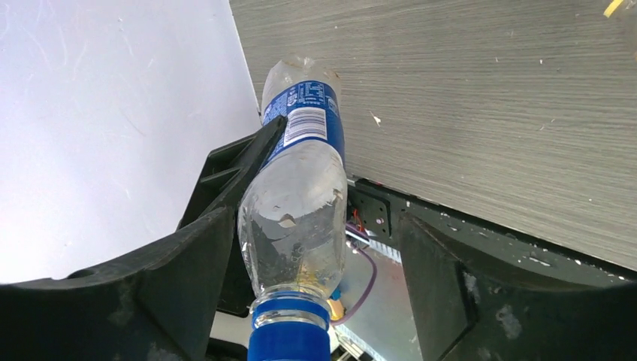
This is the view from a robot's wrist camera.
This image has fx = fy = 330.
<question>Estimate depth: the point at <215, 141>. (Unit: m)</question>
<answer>0.712 m</answer>
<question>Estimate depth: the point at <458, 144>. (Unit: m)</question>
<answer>0.347 m</answer>
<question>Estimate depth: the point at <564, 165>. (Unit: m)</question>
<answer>0.276 m</answer>
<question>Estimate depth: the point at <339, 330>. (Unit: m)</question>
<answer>0.876 m</answer>
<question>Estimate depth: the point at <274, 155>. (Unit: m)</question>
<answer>0.178 m</answer>
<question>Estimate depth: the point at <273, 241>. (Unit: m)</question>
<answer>0.134 m</answer>
